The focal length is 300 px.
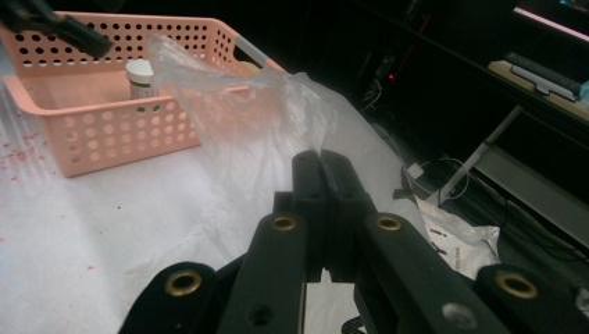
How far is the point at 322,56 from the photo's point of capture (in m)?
1.384

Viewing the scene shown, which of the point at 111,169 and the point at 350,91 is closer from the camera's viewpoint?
the point at 111,169

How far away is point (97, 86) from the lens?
409 mm

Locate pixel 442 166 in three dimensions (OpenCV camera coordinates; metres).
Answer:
(0.807, -0.002, 1.637)

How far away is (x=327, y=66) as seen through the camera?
1434mm

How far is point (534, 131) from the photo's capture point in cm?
127.9

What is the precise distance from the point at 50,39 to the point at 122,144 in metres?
0.211

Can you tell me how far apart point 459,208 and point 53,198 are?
171.8 cm

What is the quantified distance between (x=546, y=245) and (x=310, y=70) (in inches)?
59.83

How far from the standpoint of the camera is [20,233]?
0.801ft

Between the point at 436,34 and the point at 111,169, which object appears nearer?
the point at 111,169

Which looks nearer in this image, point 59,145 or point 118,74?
point 59,145

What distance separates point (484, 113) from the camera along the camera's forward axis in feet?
4.645

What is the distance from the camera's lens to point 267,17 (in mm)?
1383

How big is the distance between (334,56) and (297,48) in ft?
0.578

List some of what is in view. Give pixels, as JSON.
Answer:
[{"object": "clear bag", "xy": [243, 98]}]

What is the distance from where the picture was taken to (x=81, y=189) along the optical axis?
288 mm

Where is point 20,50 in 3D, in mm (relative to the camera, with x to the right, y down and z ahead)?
(-335, -142, 368)
